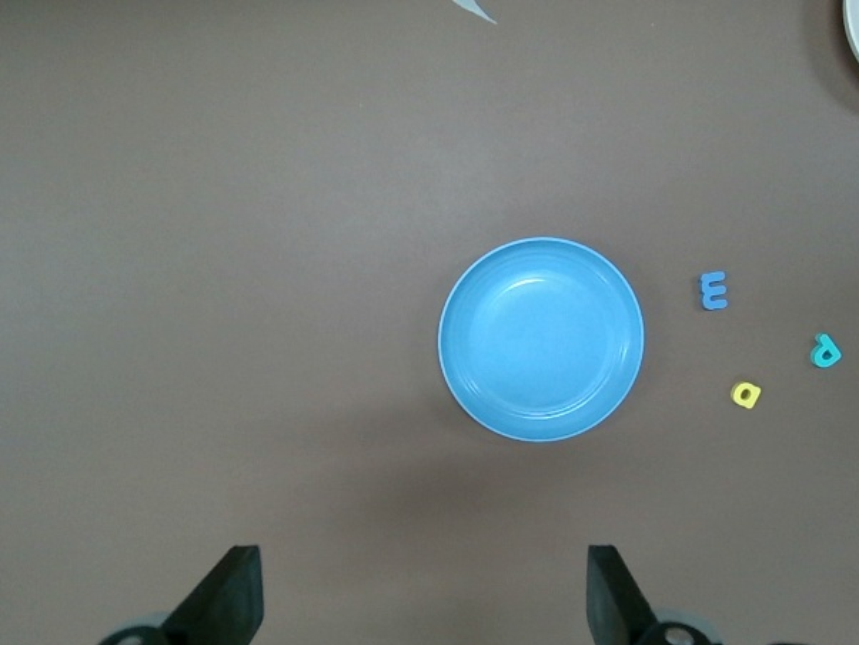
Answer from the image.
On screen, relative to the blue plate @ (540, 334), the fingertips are lower.
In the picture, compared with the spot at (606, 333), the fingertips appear lower.
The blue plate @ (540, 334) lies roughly 0.399m from the fingertips.
